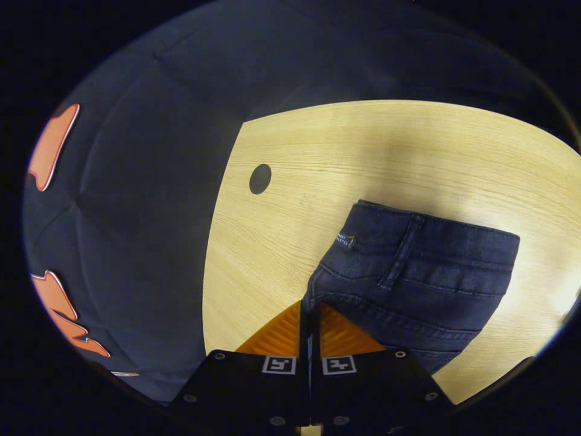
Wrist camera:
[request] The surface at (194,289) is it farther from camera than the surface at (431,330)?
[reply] Yep.
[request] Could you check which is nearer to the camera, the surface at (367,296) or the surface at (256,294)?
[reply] The surface at (367,296), I think.
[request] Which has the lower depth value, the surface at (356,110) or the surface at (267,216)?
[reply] The surface at (356,110), I think.
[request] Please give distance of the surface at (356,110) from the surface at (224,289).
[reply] Straight line: 16.5 in.
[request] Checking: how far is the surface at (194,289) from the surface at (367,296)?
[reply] 16.5 in
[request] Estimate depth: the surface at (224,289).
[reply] About 14.0 in from the camera.
